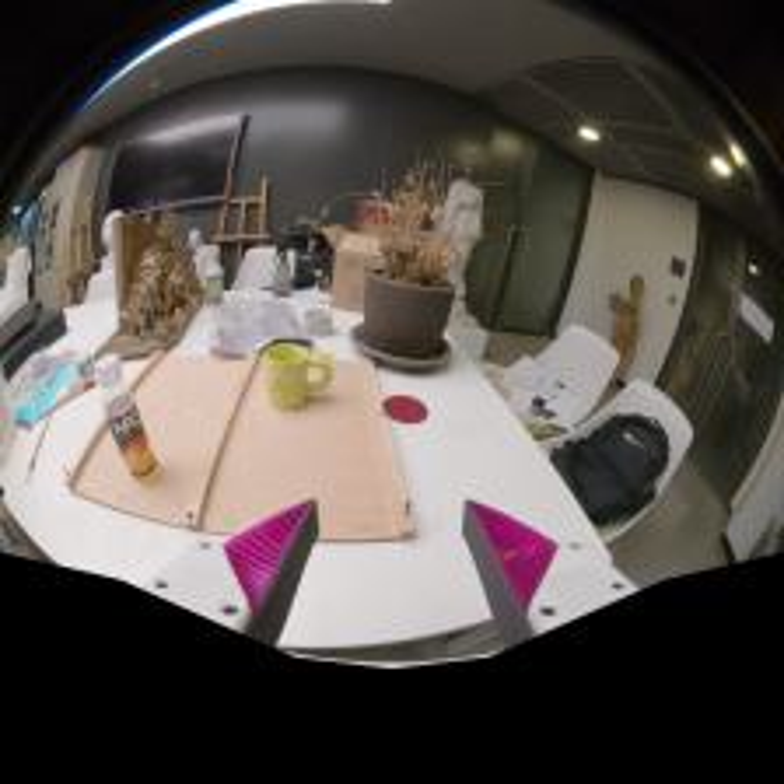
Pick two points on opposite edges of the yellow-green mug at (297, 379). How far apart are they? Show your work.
Actual span ≈ 11.6 cm
Edge pixels: (297, 344), (297, 407)
Span in pixels = 407 − 344 = 63 px
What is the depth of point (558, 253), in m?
3.21
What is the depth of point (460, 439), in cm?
54.9
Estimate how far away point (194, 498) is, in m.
0.32
